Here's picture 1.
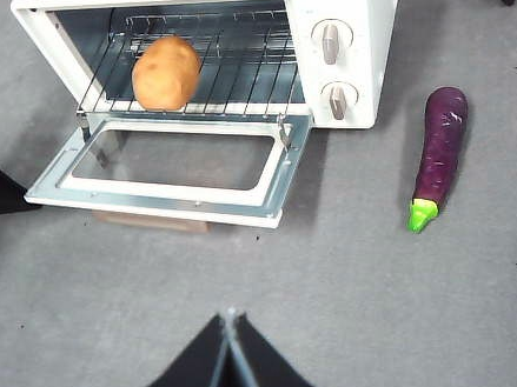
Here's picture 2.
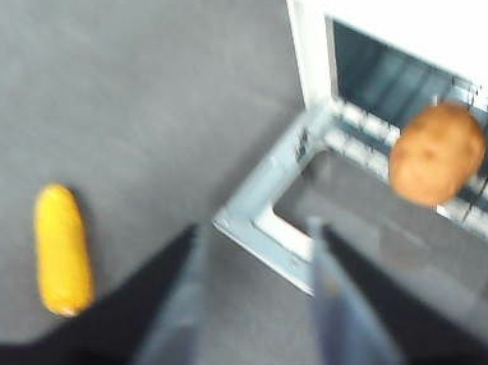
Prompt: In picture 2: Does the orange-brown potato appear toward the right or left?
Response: Right

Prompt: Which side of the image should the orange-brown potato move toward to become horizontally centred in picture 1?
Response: Right

